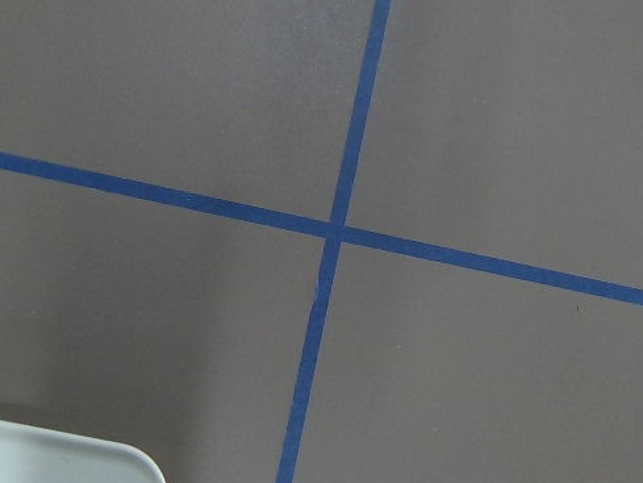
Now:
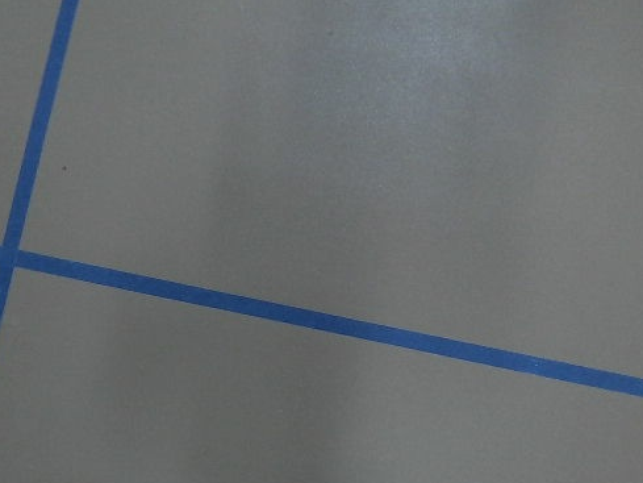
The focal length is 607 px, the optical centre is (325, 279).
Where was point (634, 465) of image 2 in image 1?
[274, 290]
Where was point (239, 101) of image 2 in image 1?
out of view
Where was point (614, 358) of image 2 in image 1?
[257, 194]
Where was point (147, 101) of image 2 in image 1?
out of view
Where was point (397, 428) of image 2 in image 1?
[50, 258]
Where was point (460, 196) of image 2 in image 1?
[117, 43]
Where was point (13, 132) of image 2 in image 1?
out of view
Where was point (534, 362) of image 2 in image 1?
[183, 197]
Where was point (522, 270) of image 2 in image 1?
[174, 113]
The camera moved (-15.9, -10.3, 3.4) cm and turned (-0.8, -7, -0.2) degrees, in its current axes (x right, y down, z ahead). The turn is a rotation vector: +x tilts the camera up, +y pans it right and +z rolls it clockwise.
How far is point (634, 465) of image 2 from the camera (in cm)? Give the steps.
Same point in image 1: (274, 290)
Lens distortion: small
With the camera's turn undone = (274, 290) rotated by (0.8, 7, 0.2) degrees = (348, 281)
Parallax in x = 348 - 634 = -286 px
Pixels from centre = 348 - 325 = 23 px
Depth = (focal length * move right - pixels from centre * move ahead) / parallax = (607 * (-15.9) - 23 * 3.4) / (-286) = (-9651.3 - 78.2) / (-286) = -9729.5 / (-286) = 34.0 cm
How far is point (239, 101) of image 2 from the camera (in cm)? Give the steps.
Same point in image 1: out of view, so can't triangulate
Estimated depth: about 35.5 cm
